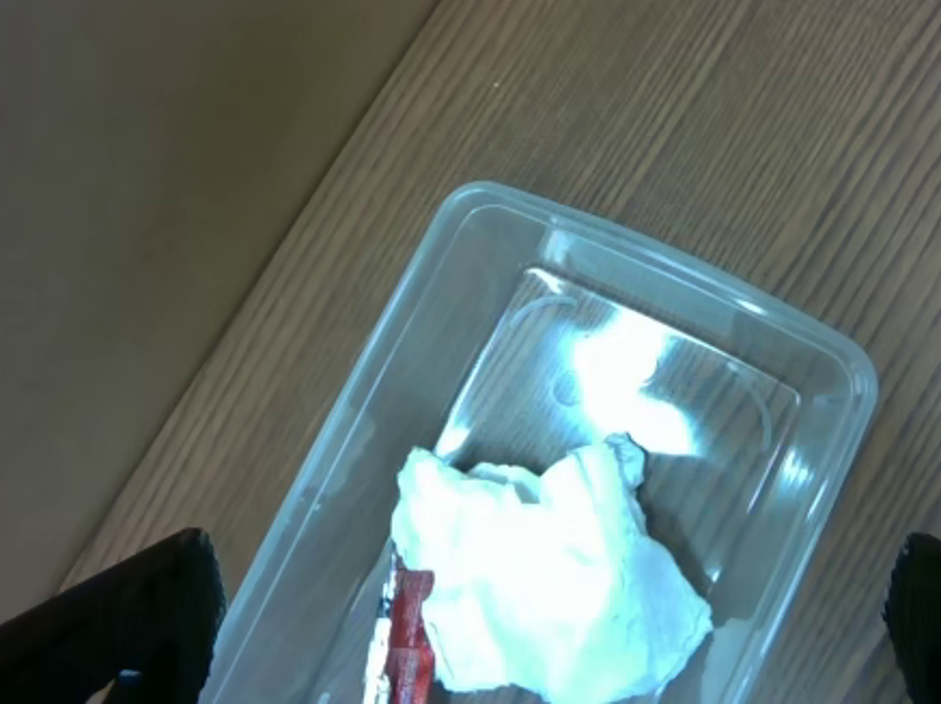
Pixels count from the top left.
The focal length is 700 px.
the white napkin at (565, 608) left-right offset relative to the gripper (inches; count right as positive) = +0.2
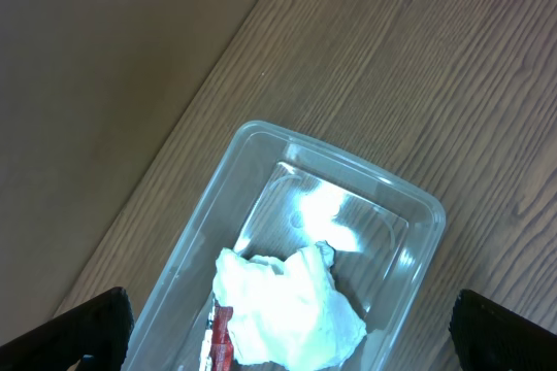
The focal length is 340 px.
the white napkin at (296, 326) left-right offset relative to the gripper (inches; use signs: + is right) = +0.2
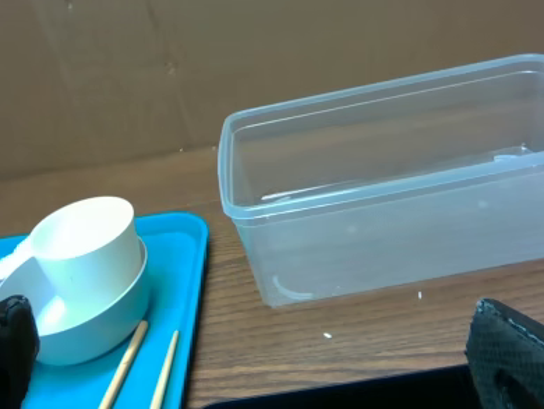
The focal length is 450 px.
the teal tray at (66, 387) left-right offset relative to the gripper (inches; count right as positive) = -5.1
